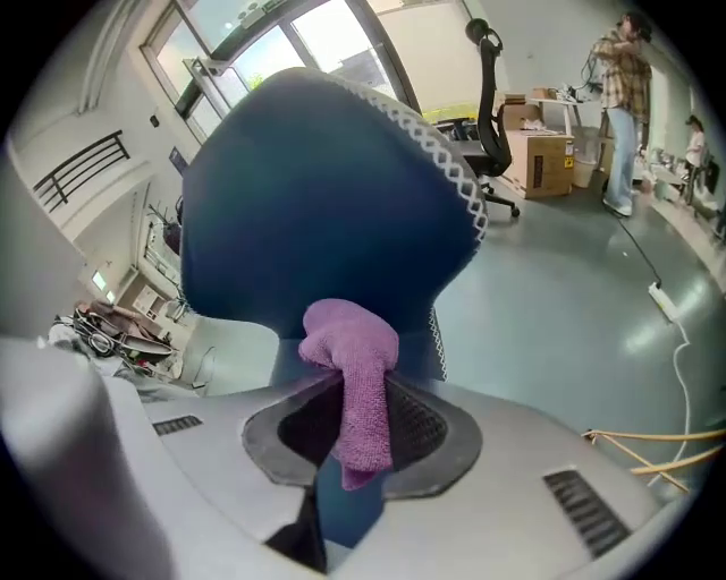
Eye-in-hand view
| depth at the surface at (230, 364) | 114.0 cm |
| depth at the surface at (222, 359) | 122.8 cm |
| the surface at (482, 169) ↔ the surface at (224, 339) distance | 249.2 cm |
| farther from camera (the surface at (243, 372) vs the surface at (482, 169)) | the surface at (243, 372) |
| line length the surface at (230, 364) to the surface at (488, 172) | 223.6 cm |
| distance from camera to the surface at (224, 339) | 142.9 cm |
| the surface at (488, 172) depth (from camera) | 71.0 cm |
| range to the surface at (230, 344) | 131.2 cm |
